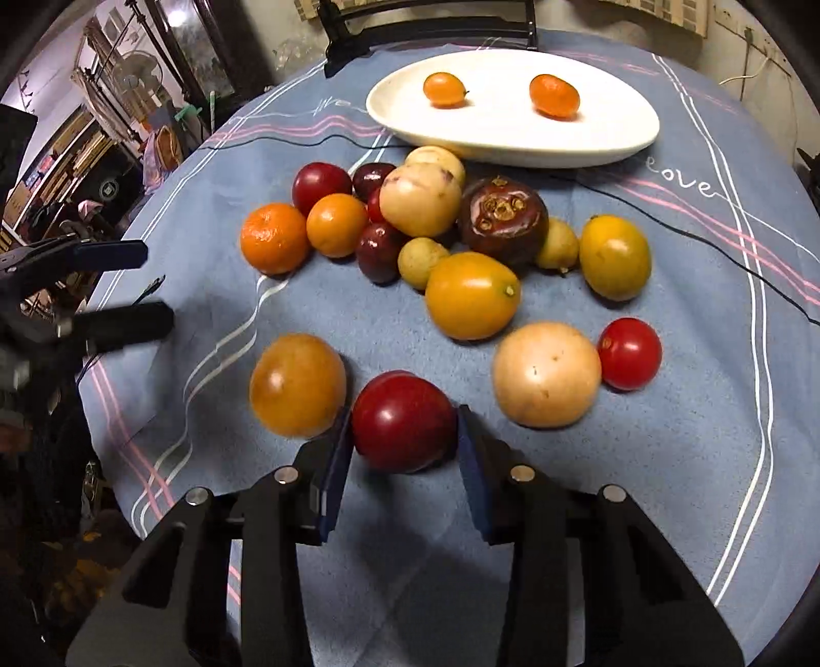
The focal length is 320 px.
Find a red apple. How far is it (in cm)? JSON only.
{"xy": [403, 422], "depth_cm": 10.2}
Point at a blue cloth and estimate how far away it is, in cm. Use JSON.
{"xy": [416, 580], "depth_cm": 10.0}
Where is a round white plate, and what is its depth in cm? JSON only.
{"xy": [499, 128], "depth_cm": 20.3}
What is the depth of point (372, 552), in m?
0.109
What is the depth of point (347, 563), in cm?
10.9
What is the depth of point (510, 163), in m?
0.162
